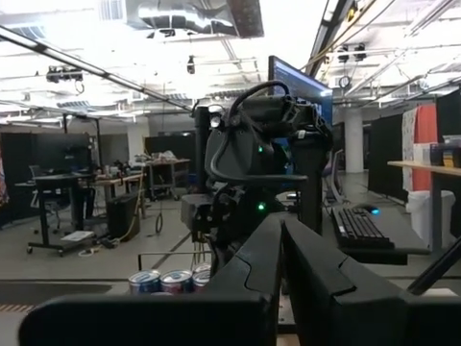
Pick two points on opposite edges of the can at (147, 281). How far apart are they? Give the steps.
Physical size ≈ 4.7 cm
Opposite edges: (129, 284), (159, 280)
Size in the image = √((159 - 129)² + (284 - 280)²) = 30 px
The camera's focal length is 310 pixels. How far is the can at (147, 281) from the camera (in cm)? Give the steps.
Distance from the camera = focal length × physical size / size in the image = 310 × 4.7 / 30 = 48.6 cm
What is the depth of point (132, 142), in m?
5.859
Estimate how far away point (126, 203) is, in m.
4.373
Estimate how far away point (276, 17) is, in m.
3.787
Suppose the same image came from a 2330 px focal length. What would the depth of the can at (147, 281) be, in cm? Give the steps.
Distance from the camera = focal length × physical size / size in the image = 2330 × 4.7 / 30 = 365.0 cm
